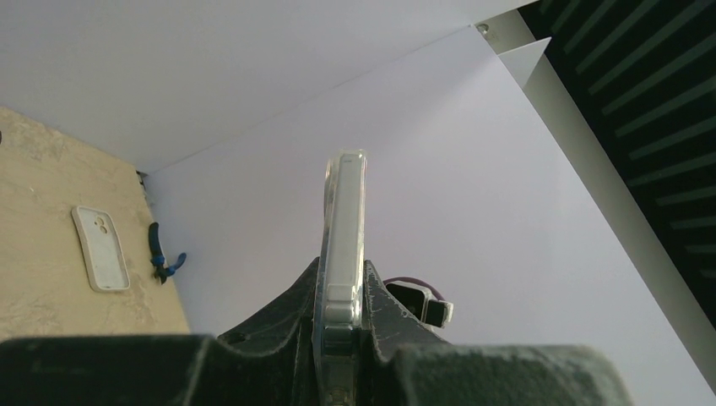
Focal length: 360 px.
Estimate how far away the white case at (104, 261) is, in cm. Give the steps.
Physical size ≈ 15.3 cm
Opposite edges: (90, 208), (112, 291)
Size in pixels = √((112 - 90)² + (291 - 208)²) = 86 px
Distance = focal length × physical size / size in pixels = 360 × 15.3 / 86 = 64.0 cm
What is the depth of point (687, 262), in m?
2.19
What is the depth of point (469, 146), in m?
0.87
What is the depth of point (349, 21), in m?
0.73
